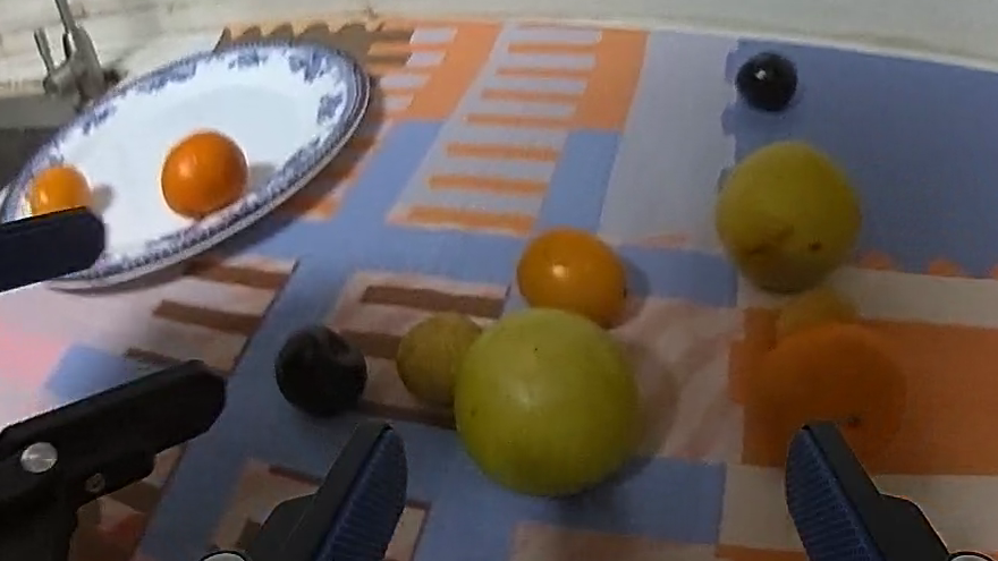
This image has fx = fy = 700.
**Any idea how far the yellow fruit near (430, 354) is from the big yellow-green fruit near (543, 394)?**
about 4.6 centimeters

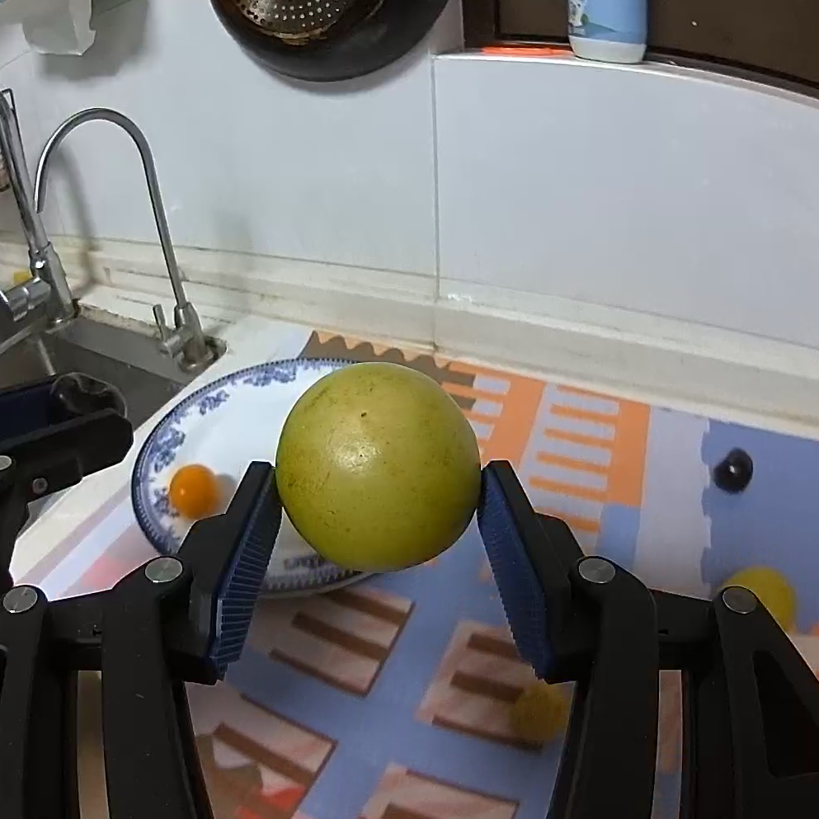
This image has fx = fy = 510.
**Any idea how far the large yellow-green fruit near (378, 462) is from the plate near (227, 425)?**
about 29.5 centimeters

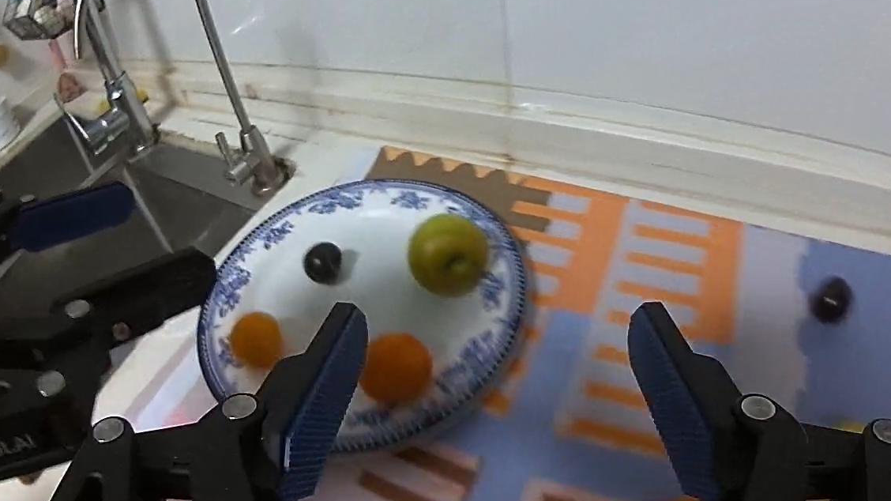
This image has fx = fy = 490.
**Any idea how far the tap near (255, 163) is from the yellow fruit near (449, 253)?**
about 24.1 centimeters

